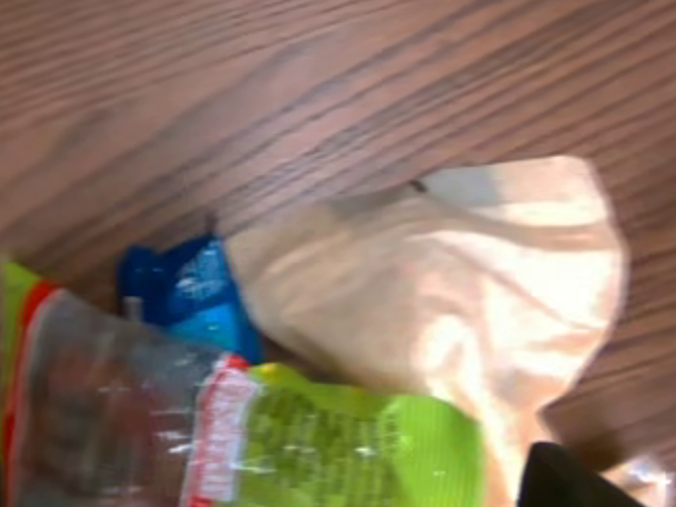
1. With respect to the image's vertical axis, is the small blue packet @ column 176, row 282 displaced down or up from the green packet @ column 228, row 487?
up
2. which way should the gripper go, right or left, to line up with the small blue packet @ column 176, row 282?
left
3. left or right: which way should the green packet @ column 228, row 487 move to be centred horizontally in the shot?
right
